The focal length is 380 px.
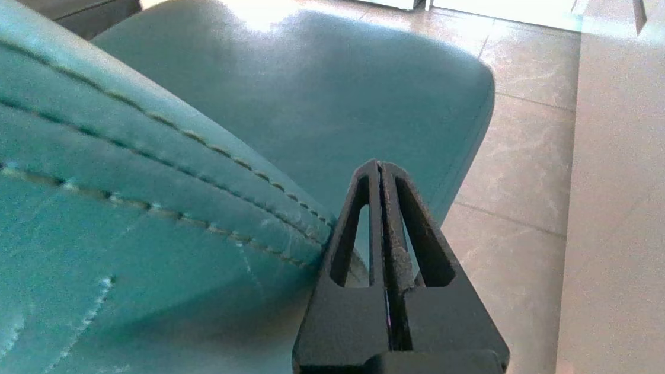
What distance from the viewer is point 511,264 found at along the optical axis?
910mm

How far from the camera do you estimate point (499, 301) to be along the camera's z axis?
0.86 meters

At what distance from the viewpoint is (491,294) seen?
2.855 feet

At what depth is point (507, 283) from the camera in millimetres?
883

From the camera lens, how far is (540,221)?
3.181ft

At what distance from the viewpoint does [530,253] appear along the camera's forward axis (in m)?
0.93

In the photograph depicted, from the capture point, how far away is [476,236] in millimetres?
977

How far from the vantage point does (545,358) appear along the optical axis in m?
0.77

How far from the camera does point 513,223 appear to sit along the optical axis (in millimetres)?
986
